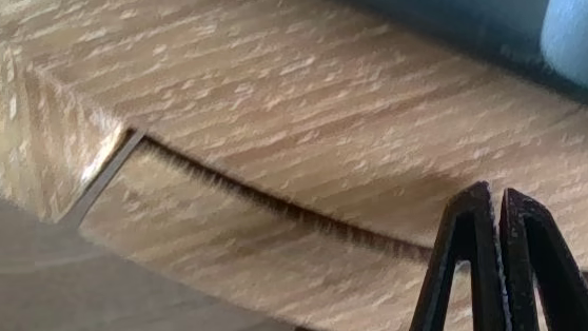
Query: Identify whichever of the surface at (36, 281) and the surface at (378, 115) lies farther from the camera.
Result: surface at (36, 281)
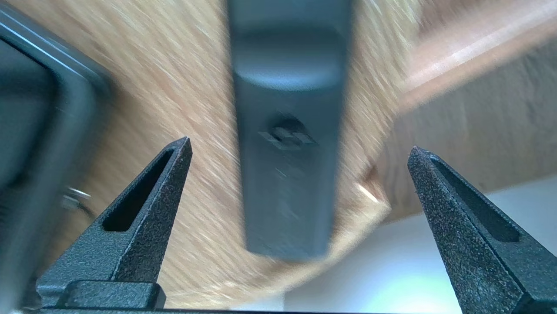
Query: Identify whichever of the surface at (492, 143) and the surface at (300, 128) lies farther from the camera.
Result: surface at (492, 143)
